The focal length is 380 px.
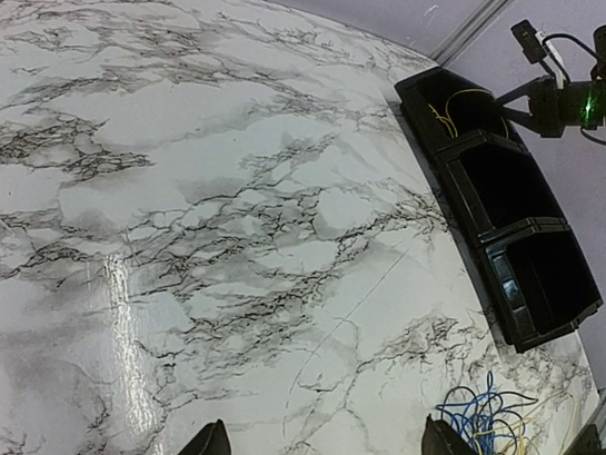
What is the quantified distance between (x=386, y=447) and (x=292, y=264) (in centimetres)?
15.7

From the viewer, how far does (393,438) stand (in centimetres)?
24.4

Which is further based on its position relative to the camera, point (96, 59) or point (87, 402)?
point (96, 59)

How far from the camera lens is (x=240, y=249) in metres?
0.269

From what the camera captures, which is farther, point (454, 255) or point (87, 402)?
point (454, 255)

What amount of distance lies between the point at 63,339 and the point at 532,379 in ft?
1.482

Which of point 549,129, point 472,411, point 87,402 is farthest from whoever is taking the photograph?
point 549,129

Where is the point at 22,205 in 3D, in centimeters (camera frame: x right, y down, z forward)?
(-18.8, -1.7, 20.5)

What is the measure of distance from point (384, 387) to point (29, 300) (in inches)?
9.98

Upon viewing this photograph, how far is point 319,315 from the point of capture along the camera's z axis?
0.272m

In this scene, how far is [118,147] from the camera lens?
0.858ft

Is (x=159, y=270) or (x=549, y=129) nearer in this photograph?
(x=159, y=270)

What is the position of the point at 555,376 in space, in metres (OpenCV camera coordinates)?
(0.323, 0.188, 0.379)

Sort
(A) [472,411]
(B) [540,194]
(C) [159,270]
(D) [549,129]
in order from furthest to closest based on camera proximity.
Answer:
(B) [540,194] → (D) [549,129] → (A) [472,411] → (C) [159,270]

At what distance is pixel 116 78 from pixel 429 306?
0.355 m

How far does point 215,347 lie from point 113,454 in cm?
9.3

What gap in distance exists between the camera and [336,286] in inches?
11.51

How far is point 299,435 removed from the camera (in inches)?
8.59

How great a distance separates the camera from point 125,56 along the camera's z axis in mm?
309

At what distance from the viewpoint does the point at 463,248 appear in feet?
1.308

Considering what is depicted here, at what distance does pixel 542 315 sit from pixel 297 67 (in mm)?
447

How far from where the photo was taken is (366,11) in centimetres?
58.4

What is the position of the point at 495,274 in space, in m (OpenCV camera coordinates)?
(0.200, 0.047, 0.353)
